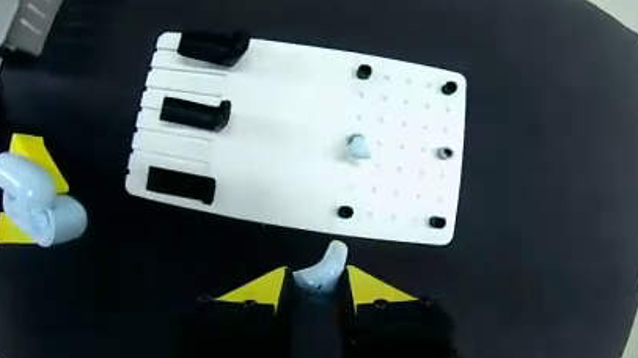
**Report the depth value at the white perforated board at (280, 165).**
about 27.3 centimeters

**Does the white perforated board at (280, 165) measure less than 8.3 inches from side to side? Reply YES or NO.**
YES

